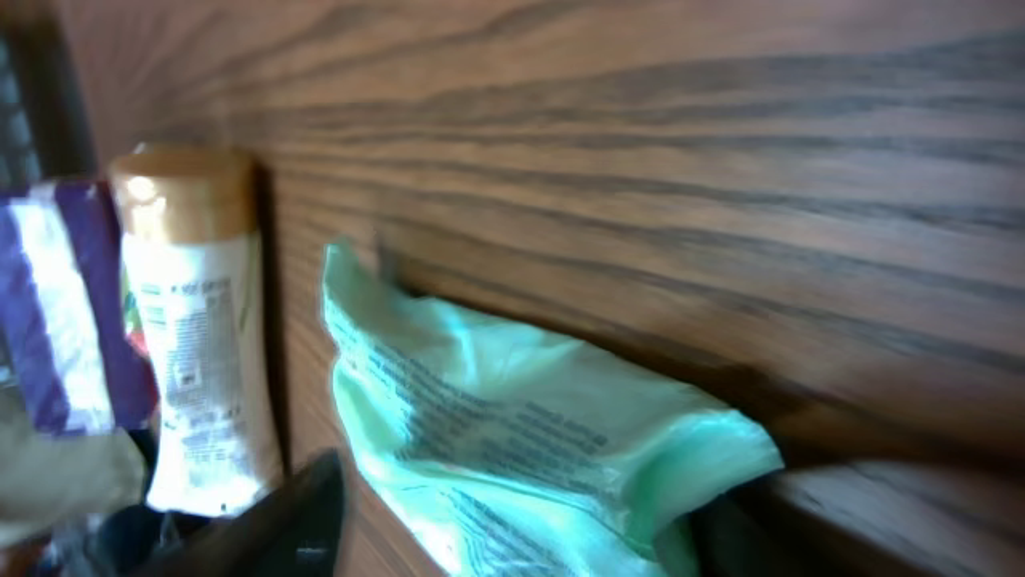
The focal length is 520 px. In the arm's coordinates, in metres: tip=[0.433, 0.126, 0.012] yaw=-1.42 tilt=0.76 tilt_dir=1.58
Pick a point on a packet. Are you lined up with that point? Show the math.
Packet: pixel (529, 433)
Spot straight below the gripper: (506, 476)
Error right in the picture ~ 0.001 m
Error up in the picture ~ 0.007 m
Picture right, in the arm's axes = (cos(yaw), sin(yaw)) = (cos(-1.42), sin(-1.42)) = (0.150, -0.989)
Picture up, in the arm's axes = (-sin(yaw), cos(yaw)) = (0.989, 0.150)
Move = error right * picture right + error up * picture up = 0.001 * (0.150, -0.989) + 0.007 * (0.989, 0.150) = (0.007, 0.000) m
Target = tip + move = (0.433, 0.126) + (0.007, 0.000) = (0.440, 0.126) m
Length of the move = sqrt(0.007**2 + 0.000**2) = 0.007 m
Lined up (within 0.02 m)? 0.007 < 0.02, so yes
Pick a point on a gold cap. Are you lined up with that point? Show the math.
Gold cap: pixel (189, 193)
Spot straight below the gripper: (506, 476)
Error right in the picture ~ -0.157 m
Error up in the picture ~ 0.035 m
Picture right, in the arm's axes = (cos(yaw), sin(yaw)) = (cos(-1.42), sin(-1.42)) = (0.150, -0.989)
Picture up, in the arm's axes = (-sin(yaw), cos(yaw)) = (0.989, 0.150)
Move = error right * picture right + error up * picture up = -0.157 * (0.150, -0.989) + 0.035 * (0.989, 0.150) = (0.011, 0.161) m
Target = tip + move = (0.433, 0.126) + (0.011, 0.161) = (0.444, 0.287) m
Length of the move = sqrt(0.011**2 + 0.161**2) = 0.161 m
Lined up (within 0.02 m)? 0.161 >= 0.02, so no
